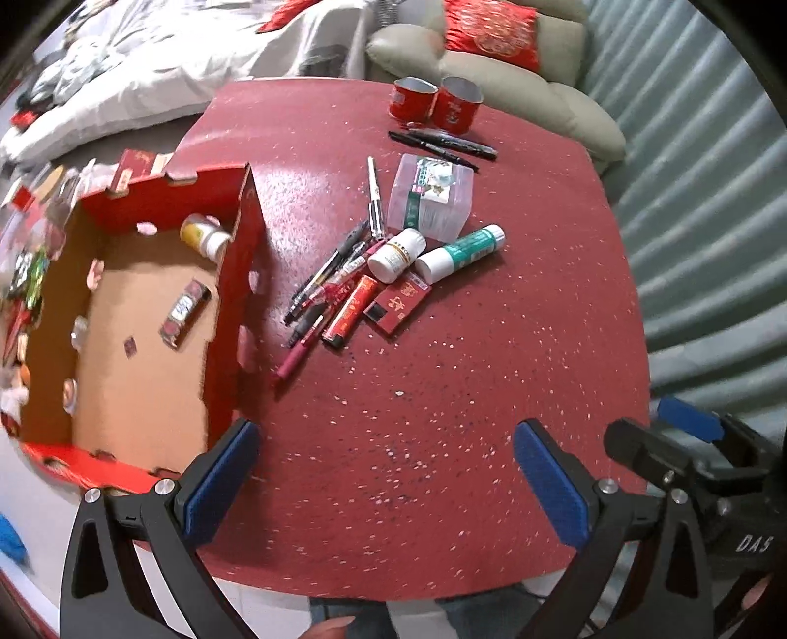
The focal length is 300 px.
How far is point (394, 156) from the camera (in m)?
0.36
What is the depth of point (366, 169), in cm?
34.4
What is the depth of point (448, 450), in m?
0.27
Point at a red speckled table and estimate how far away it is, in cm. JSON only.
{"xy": [442, 384], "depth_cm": 28.4}
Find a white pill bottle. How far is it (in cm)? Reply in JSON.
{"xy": [396, 254], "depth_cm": 27.8}
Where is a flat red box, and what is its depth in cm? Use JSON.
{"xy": [400, 305], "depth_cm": 28.7}
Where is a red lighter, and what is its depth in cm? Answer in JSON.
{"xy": [350, 310], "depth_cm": 27.8}
